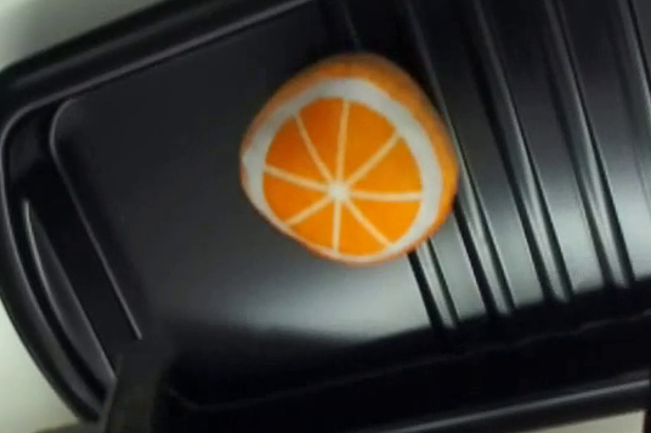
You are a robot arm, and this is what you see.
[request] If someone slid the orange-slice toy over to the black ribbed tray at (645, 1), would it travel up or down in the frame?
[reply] up
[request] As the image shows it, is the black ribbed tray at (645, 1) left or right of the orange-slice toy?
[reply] right
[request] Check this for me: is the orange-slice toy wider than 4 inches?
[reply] no
